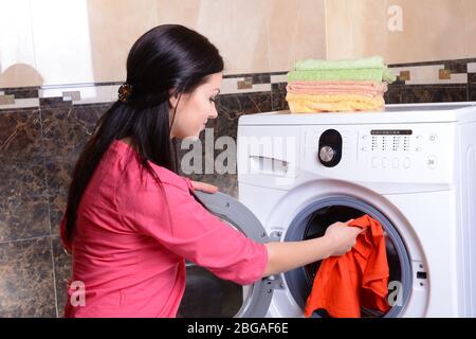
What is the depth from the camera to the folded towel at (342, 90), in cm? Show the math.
Opposite edges: (286, 88), (387, 88)
Actual size parallel to the image plane: about 29.8 cm
Size in pixels = 387 - 286 = 101 px
Focal length: about 600 px
Distance from the camera = focal length * actual size / size in pixels = 600 * 29.8 / 101 = 177.0 cm
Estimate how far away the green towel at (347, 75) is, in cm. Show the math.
Opposite edges: (287, 74), (394, 75)
Actual size parallel to the image plane: about 31.5 cm
Size in pixels = sqrt((394 - 287)^2 + (75 - 74)^2) = 107 px
Distance from the camera = focal length * actual size / size in pixels = 600 * 31.5 / 107 = 176.6 cm
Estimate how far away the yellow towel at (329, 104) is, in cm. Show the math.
Opposite edges: (287, 103), (384, 105)
Actual size parallel to the image plane: about 28.8 cm
Size in pixels = sqrt((384 - 287)^2 + (105 - 103)^2) = 97 px
Distance from the camera = focal length * actual size / size in pixels = 600 * 28.8 / 97 = 178.1 cm
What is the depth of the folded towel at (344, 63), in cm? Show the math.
Opposite edges: (293, 66), (384, 62)
Actual size parallel to the image plane: about 27.0 cm
Size in pixels = sqrt((384 - 293)^2 + (66 - 62)^2) = 91 px
Distance from the camera = focal length * actual size / size in pixels = 600 * 27.0 / 91 = 178.0 cm
